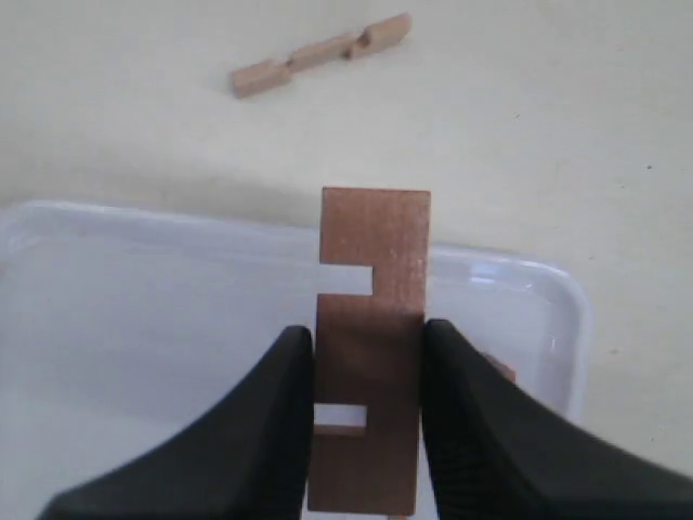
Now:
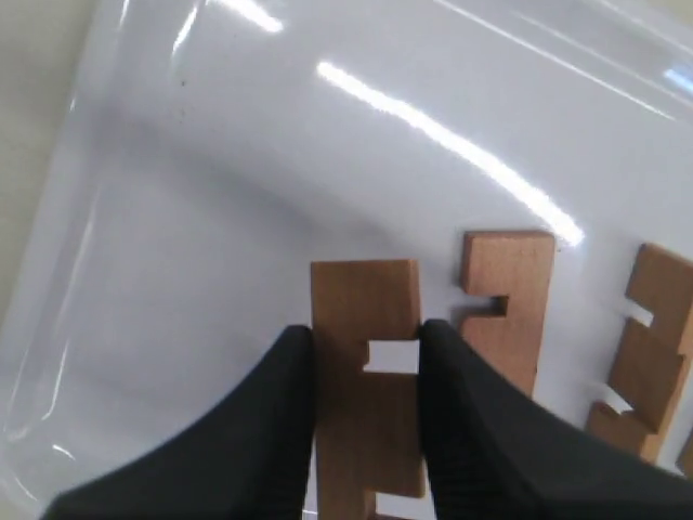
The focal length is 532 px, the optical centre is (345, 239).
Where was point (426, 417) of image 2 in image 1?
on the gripper
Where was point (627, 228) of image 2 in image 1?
hidden
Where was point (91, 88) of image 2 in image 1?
out of view
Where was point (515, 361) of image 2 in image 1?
hidden
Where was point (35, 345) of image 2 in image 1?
out of view
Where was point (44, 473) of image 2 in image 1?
out of view
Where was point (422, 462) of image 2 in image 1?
on the gripper
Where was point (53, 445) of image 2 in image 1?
out of view
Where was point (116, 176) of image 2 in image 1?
out of view
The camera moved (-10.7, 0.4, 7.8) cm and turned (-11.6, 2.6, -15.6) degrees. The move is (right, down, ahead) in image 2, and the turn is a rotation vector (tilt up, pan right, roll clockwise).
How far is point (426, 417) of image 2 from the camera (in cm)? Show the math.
In image 1: it moves with the camera, so can't triangulate
Depth ≈ 10.8 cm
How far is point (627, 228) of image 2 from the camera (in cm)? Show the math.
In image 1: hidden, so can't triangulate
Depth ≈ 16.3 cm
